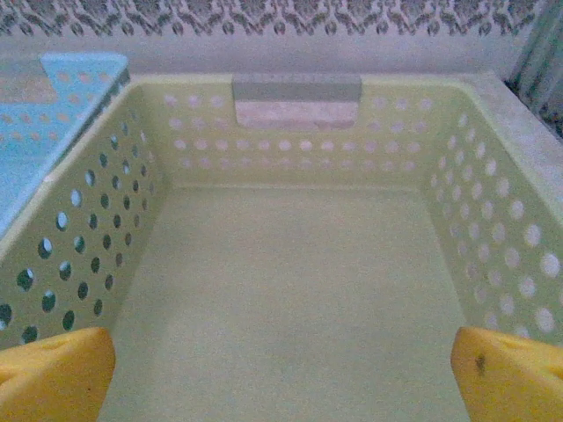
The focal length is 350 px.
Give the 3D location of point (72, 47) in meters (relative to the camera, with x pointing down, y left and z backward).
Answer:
(-0.204, 0.254, -0.416)

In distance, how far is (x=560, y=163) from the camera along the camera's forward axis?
0.946 ft

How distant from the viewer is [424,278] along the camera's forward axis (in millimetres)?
205

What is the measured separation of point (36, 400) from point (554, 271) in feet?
0.540

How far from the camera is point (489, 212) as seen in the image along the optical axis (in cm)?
17.3

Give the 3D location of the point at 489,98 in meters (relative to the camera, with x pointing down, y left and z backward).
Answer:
(-0.124, -0.223, -0.367)

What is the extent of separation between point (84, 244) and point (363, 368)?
0.147 meters

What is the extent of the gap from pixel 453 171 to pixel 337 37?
0.273 meters

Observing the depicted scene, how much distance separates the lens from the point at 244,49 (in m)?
0.418

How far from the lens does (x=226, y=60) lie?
0.426 meters

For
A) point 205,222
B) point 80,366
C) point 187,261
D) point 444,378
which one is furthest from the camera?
point 205,222

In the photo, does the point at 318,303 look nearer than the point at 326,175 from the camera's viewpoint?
Yes

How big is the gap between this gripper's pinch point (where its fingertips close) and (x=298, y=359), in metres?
0.088

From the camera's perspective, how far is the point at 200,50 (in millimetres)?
419

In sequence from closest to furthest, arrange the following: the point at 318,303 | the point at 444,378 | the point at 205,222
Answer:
the point at 444,378
the point at 318,303
the point at 205,222

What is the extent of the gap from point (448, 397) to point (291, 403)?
73 mm

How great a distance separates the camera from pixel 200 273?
0.209 meters

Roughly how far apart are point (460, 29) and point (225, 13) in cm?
27.3

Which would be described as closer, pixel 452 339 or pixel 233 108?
pixel 452 339

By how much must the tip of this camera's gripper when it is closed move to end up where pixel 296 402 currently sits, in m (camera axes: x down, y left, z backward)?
(0.052, -0.006, -0.066)

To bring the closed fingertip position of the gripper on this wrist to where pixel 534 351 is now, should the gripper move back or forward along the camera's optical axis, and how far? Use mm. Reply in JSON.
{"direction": "back", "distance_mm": 18}

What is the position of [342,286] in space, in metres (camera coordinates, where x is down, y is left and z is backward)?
(0.042, -0.036, -0.202)

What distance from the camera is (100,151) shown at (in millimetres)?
177

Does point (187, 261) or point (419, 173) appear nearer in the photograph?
point (187, 261)

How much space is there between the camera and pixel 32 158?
28.7 centimetres

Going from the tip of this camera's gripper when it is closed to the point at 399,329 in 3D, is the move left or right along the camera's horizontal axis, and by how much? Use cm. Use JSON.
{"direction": "right", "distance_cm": 6.2}

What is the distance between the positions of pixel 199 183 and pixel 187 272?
0.079m
